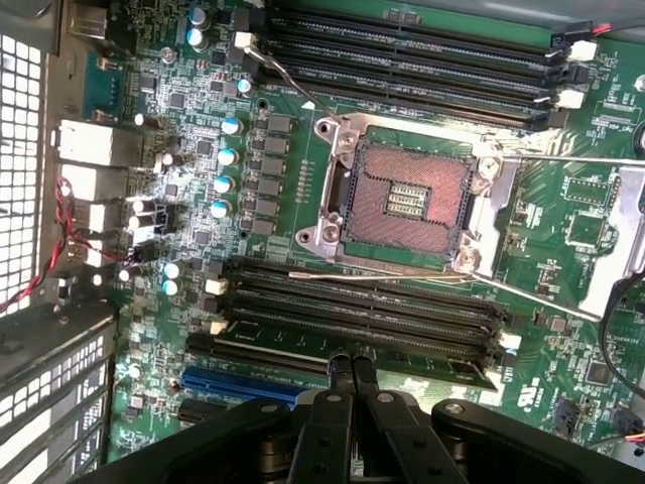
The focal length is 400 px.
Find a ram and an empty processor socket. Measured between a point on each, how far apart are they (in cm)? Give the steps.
Ram: pixel (433, 366), depth ~ 19.5 cm
Empty processor socket: pixel (408, 196), depth ~ 20.0 cm
Gap across the image ~ 8.5 cm
Depth gap = 20.0 - 19.5 = 0.5 cm
Total distance = sqrt(gap across the image**2 + depth gap**2) = sqrt(8.5**2 + 0.5**2) = 8.5 cm
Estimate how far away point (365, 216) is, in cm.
20.1
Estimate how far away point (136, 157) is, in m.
0.201
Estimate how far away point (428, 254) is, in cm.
20.2
